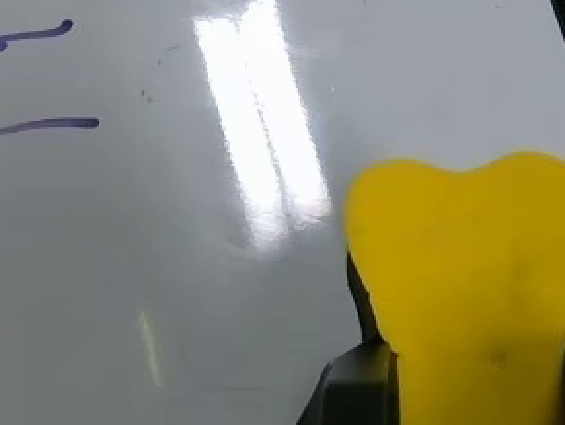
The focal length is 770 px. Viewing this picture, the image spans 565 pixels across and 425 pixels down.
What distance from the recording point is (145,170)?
7.30 inches

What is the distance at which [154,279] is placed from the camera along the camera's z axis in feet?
0.590

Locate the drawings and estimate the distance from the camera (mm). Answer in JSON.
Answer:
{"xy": [37, 125], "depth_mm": 188}

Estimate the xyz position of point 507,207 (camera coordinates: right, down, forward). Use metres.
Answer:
(0.029, -0.001, 0.098)

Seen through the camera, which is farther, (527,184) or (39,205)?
(39,205)

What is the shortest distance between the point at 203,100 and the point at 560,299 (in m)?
0.116

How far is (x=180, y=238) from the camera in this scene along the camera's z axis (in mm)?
182

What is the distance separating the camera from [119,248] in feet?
0.595

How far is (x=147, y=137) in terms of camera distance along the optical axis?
18.7 cm

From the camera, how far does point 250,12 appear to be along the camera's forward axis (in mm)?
192

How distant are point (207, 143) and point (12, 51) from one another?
4.9 cm

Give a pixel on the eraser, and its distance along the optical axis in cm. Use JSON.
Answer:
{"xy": [478, 332], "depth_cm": 9.1}

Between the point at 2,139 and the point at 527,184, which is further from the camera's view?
the point at 2,139

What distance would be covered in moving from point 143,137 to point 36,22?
1.44 inches

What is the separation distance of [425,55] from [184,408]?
0.332 ft

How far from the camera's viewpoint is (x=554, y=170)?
0.333 feet

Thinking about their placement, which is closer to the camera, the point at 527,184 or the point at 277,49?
the point at 527,184

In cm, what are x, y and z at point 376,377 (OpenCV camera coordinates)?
(1.0, 1.7, 8.0)

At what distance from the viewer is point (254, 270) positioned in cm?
18.1
